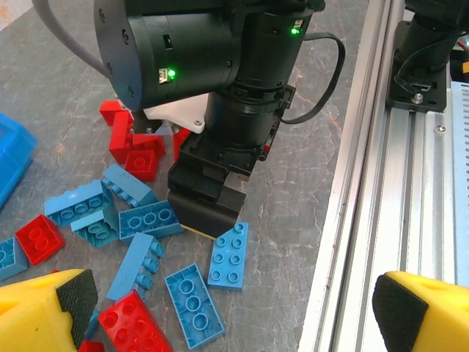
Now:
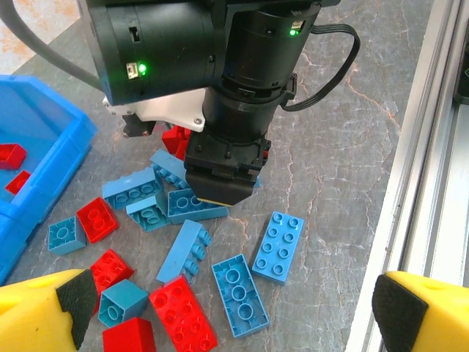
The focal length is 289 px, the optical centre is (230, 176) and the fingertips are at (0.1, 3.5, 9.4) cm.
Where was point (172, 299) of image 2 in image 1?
[123, 317]
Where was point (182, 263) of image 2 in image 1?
[134, 278]
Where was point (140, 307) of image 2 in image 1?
[90, 329]
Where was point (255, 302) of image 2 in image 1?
[210, 311]
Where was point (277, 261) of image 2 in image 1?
[230, 269]
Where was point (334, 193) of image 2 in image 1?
[283, 196]
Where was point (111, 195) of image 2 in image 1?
[55, 211]
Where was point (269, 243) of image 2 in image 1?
[219, 253]
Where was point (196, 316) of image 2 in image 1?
[150, 332]
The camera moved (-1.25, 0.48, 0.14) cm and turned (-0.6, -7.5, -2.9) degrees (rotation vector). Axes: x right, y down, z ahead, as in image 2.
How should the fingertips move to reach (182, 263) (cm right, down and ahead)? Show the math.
In image 1: (134, 278)
Lens distortion: small, but the parallax is too slight for a reliable depth
Depth ≈ 26.6 cm
Right of the camera = (x - centre x) * depth / focal length = (182 - 230) * 26.6 / 289 = -4.4 cm
Down from the camera = (y - centre y) * depth / focal length = (263 - 176) * 26.6 / 289 = 8.0 cm
Offset = (right, down, depth) - fingertips = (-4.4, 8.0, 26.6) - (0.1, 3.5, 9.4) = (-4.5, 4.5, 17.2) cm
Between the fingers? no
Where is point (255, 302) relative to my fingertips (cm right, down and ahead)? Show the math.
In image 1: (210, 311)
Lens distortion: small
With the camera's turn undone = (210, 311) rotated by (0.6, 7.5, 2.9) degrees = (241, 307)
Disparity in x = 241 - 255 = -14 px
Pixels from centre = 241 - 230 = 11 px
Depth = (focal length * move right - pixels from centre * move ahead) / disparity = (289 * (-1.25) - 11 * 0.14) / (-14) = (-361.25 - 1.54) / (-14) = -362.79 / (-14) = 25.9 cm
Right of the camera = (x - centre x) * depth / focal length = (255 - 230) * 25.9 / 289 = 2.2 cm
Down from the camera = (y - centre y) * depth / focal length = (302 - 176) * 25.9 / 289 = 11.3 cm
Offset = (right, down, depth) - fingertips = (2.2, 11.3, 25.9) - (0.1, 3.5, 9.4) = (2.1, 7.8, 16.5) cm
Between the fingers? no
